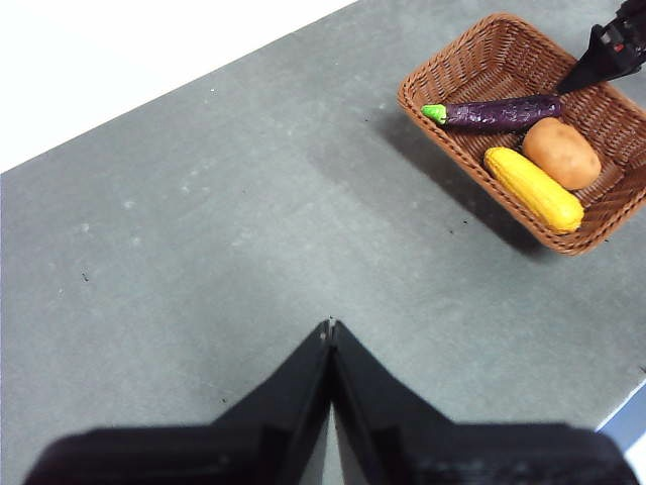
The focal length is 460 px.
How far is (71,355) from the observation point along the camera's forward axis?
537mm

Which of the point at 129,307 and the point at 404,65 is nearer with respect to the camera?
the point at 129,307

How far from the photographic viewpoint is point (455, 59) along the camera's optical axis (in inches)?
23.84

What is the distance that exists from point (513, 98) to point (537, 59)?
0.221 feet

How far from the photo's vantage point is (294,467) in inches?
3.03

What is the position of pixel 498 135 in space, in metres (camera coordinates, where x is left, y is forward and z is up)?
(-0.218, 0.600, 0.140)

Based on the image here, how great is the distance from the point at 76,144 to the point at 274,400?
0.797 m

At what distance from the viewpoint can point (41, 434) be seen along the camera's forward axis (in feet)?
1.597

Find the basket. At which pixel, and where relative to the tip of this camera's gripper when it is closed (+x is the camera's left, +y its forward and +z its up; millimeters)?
(475, 45), offset (-193, 482, 290)

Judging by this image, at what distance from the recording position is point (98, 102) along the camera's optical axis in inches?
29.32

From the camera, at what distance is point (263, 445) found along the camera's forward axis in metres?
0.056

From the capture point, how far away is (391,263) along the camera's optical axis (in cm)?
56.5

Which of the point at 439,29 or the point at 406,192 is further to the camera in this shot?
the point at 439,29

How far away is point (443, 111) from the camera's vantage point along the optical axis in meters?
0.580

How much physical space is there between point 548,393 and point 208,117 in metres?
0.624

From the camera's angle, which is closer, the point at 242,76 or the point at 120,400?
the point at 120,400

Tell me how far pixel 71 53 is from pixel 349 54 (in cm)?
44.0

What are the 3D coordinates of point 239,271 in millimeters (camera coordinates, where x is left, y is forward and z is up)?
(116, 581, -36)
